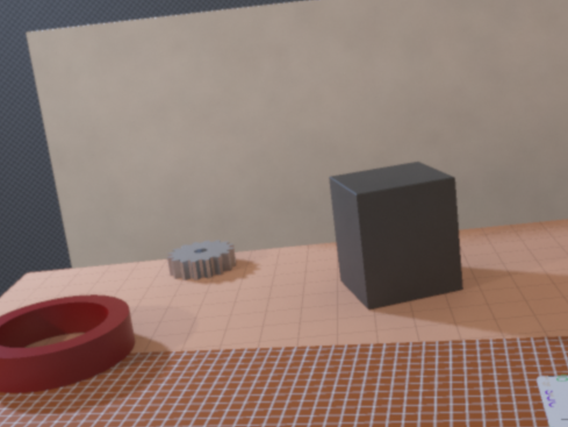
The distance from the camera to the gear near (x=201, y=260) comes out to 68 centimeters.
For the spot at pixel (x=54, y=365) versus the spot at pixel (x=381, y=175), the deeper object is the spot at pixel (x=381, y=175).
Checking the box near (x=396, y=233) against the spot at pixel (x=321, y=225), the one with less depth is the box near (x=396, y=233).
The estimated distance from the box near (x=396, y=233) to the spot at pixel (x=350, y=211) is 4 centimeters.
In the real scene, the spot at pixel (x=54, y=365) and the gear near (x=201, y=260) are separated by 19 centimeters, point to point.
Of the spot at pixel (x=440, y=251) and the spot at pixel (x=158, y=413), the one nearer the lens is the spot at pixel (x=158, y=413).
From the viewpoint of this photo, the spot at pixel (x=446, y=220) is 57 centimeters away.
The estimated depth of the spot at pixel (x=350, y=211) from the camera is 57 centimeters.
